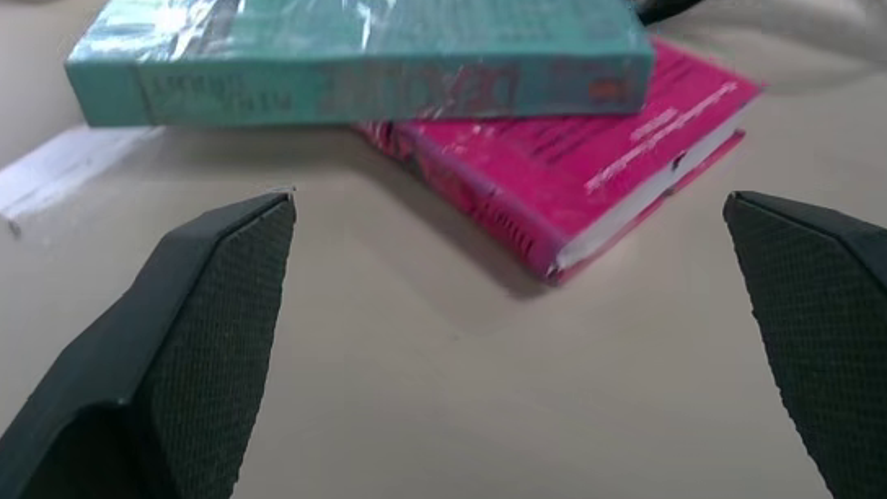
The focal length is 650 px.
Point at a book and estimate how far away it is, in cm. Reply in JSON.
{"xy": [312, 18], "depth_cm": 28.0}
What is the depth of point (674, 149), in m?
0.27
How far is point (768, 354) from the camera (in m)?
0.09
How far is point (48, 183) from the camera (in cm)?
26.1
